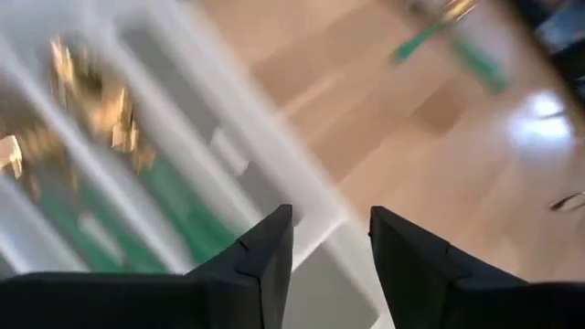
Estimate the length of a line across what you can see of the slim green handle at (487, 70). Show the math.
True span ≈ 9.9 cm
Opposite edges: (457, 39), (504, 88)
Apparent span = √((504 − 457)² + (88 − 39)²) = 68 px
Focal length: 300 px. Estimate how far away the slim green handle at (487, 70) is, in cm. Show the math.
Distance = focal length × true span / apparent span = 300 × 9.9 / 68 = 43.7 cm
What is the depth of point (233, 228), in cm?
24.1
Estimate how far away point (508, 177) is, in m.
0.38
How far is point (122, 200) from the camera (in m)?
0.21
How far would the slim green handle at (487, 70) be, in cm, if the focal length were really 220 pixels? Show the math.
Distance = focal length × true span / apparent span = 220 × 9.9 / 68 = 32.0 cm
